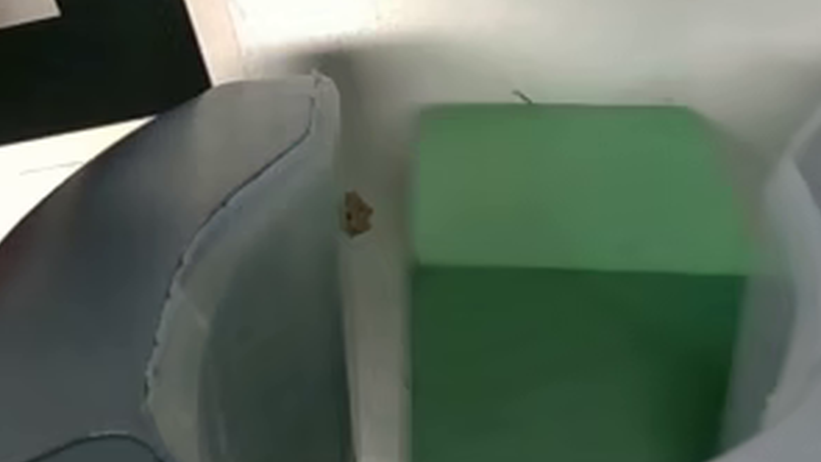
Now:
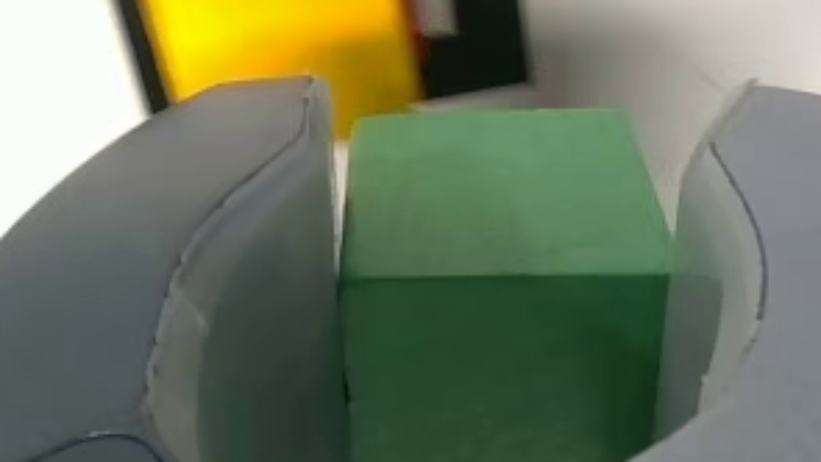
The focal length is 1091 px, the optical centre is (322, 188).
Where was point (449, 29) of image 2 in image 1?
[46, 8]
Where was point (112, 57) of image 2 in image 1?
out of view
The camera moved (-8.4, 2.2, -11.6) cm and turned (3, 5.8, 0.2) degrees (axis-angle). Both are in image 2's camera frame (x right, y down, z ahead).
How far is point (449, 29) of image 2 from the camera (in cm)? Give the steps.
In image 1: (46, 8)
Lens distortion: small
With the camera's turn undone = (46, 8) rotated by (-3, -5.8, -0.2) degrees = (-73, 63)
Disparity in x = -73 − 449 = -522 px
Pixels from centre = -73 − 322 = -395 px
Depth = (focal length × move right − pixels from centre × move ahead) ÷ disparity = (1091 × (-8.4) − (-395) × (-11.6)) ÷ (-522) = (-9164.4 − 4582) ÷ (-522) = -13746.4 ÷ (-522) = 26.3 cm
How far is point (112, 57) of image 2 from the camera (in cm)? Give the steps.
In image 1: out of view, so can't triangulate
Depth by eye ≈ 26.9 cm
